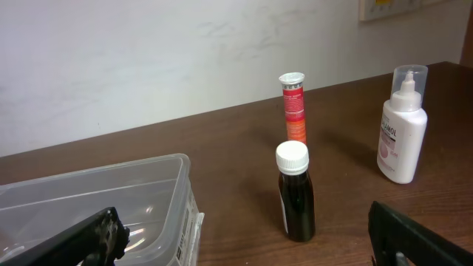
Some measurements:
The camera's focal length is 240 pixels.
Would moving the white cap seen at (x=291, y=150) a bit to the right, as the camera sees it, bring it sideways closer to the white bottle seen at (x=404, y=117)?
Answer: yes
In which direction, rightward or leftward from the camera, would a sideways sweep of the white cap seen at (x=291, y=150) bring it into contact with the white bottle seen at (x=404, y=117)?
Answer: rightward
